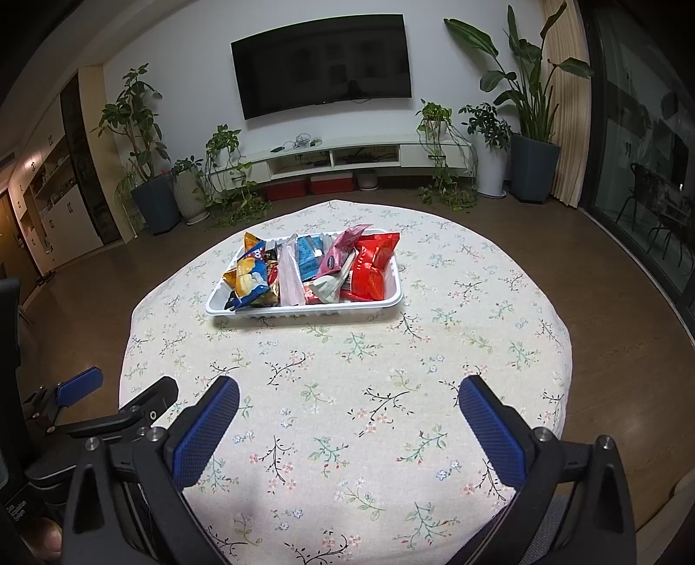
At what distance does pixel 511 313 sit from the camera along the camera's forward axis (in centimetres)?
31.8

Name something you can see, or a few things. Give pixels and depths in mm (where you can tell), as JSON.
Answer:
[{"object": "floral tablecloth", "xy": [348, 370], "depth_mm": 289}, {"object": "low white media console", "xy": [348, 157], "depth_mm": 1874}, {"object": "wall-mounted television", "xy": [322, 65]}]

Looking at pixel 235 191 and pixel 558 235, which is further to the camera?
pixel 235 191

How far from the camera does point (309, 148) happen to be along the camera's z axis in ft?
5.661

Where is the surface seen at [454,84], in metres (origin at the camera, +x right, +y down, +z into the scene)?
(0.829, -1.708, 1.447)

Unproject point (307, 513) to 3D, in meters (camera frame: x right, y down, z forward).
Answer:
(-0.035, 0.180, 0.173)

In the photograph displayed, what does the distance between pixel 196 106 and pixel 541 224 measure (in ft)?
9.562

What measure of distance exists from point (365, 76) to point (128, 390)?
2257 mm

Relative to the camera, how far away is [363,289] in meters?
0.358

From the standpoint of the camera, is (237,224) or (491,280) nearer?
(491,280)

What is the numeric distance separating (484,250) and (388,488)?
1.360ft

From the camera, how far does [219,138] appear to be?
1.632m

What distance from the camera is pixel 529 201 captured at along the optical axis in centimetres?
170.8

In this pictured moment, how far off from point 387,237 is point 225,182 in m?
1.969

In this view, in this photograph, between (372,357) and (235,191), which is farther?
(235,191)

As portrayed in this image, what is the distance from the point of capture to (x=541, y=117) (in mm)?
1212

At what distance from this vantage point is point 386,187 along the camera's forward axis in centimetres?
201.9

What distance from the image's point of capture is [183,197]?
182.8 centimetres
